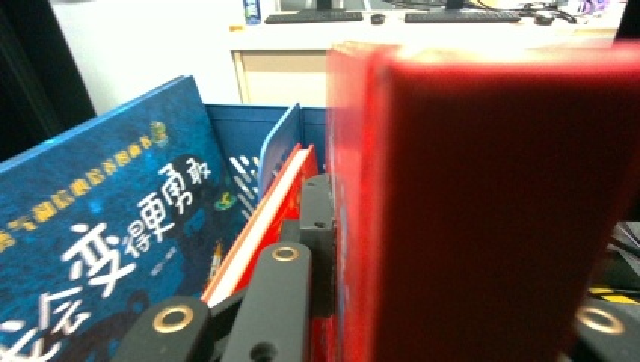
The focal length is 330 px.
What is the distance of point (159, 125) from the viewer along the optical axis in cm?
20.1

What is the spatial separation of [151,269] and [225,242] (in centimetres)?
8.0

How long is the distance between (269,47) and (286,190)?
1.254m

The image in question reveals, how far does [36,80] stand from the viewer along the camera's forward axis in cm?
122.8

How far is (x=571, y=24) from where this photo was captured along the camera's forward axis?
3.785ft

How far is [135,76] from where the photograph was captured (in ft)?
4.744

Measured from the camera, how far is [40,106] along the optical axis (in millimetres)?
1244

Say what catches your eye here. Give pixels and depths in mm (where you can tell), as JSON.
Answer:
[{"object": "red book", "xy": [485, 211]}, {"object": "blue book", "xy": [97, 227], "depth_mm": 161}, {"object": "red-orange book", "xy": [264, 211], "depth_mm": 174}]

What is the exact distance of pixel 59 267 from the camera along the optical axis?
0.143 m

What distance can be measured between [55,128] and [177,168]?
4.825 ft

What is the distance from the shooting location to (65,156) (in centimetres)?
14.7

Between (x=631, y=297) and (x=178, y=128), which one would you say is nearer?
(x=178, y=128)

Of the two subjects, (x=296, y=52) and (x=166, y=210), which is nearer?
(x=166, y=210)

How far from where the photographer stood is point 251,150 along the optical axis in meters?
0.274

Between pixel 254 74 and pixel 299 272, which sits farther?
pixel 254 74

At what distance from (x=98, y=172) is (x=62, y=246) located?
3.8 centimetres

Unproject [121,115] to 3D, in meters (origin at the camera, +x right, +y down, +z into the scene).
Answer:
(-0.106, -0.035, 0.175)

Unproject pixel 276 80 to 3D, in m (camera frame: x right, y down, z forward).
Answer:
(-0.178, -0.423, 1.384)
